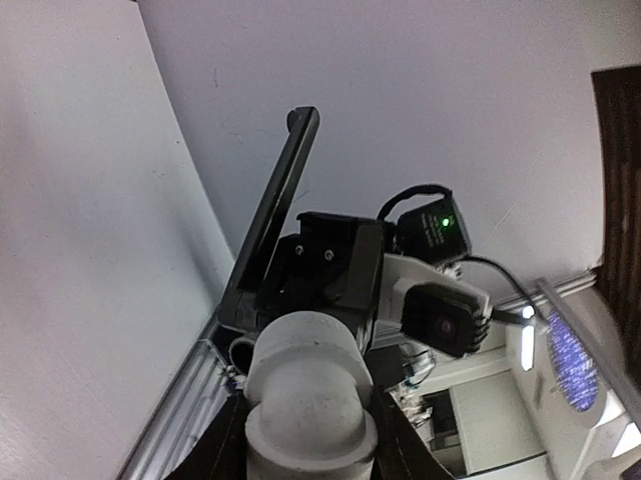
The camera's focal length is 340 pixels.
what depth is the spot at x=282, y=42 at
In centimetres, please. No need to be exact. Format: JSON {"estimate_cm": 64}
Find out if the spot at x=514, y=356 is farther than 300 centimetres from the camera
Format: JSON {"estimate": true}
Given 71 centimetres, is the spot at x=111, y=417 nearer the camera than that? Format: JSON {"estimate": true}
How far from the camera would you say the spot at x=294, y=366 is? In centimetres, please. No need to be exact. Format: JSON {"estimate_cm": 8}
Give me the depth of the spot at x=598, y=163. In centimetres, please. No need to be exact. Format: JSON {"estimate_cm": 63}
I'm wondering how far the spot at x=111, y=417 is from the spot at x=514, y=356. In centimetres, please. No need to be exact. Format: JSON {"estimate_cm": 602}
